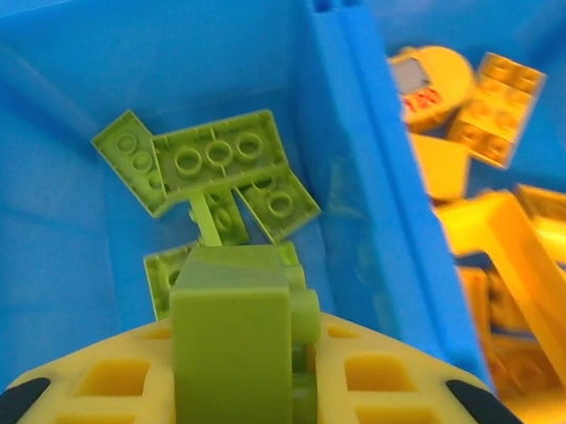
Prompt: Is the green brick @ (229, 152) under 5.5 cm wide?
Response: Yes.

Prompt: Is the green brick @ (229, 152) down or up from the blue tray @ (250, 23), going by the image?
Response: Down.

